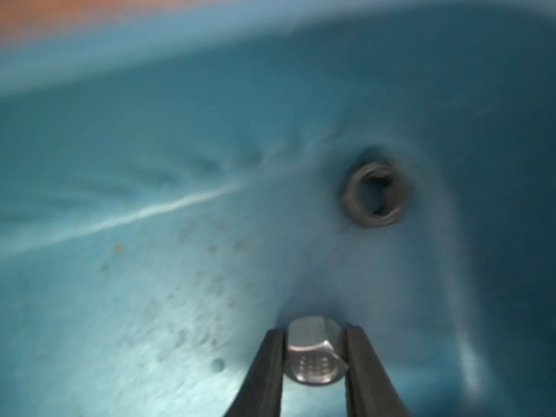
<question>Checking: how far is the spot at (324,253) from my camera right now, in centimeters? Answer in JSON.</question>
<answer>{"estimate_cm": 9.9}</answer>
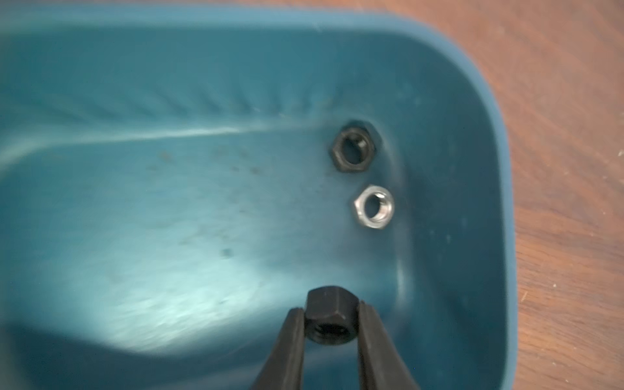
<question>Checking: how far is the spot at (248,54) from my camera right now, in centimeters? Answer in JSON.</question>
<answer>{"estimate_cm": 7.6}</answer>
